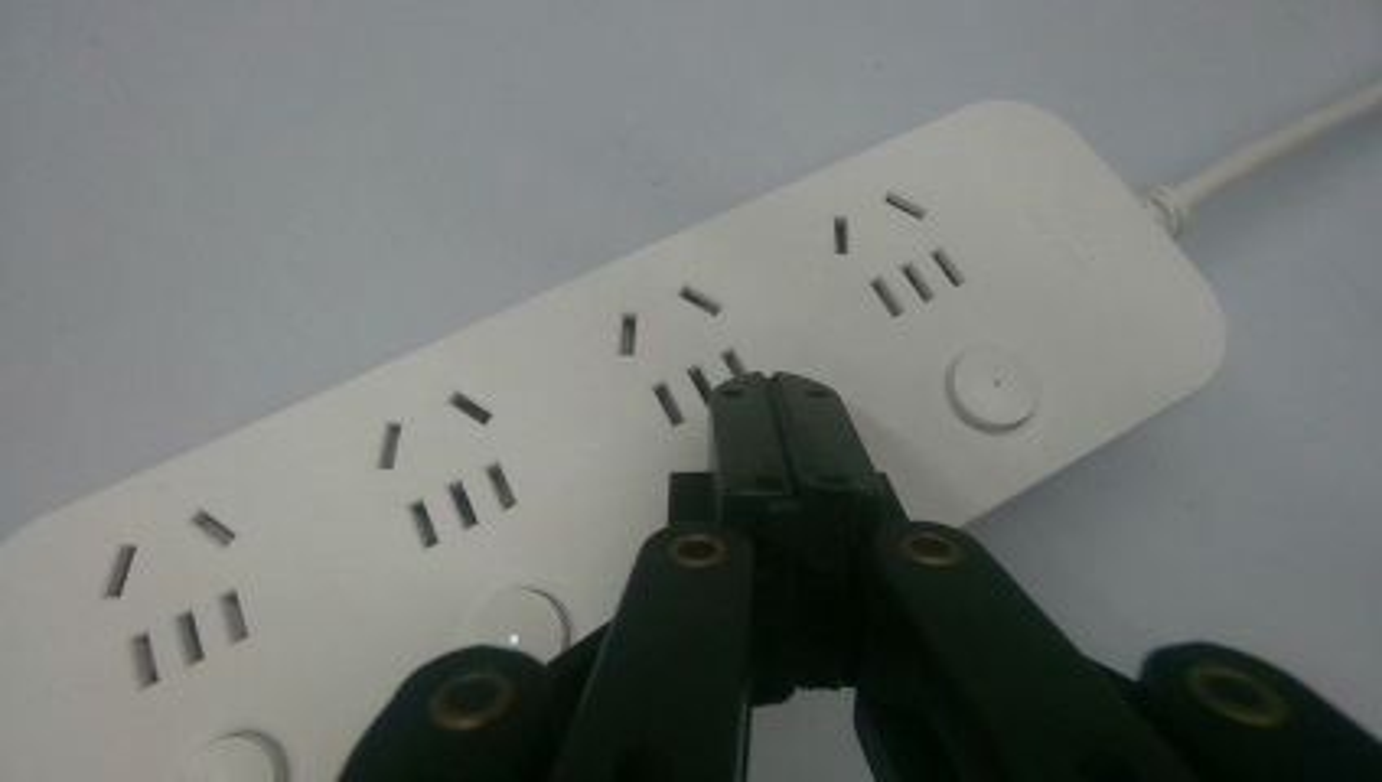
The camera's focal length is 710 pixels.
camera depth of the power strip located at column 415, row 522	10.8 centimetres
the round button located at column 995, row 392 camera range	11.4 centimetres
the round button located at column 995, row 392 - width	1.4 centimetres
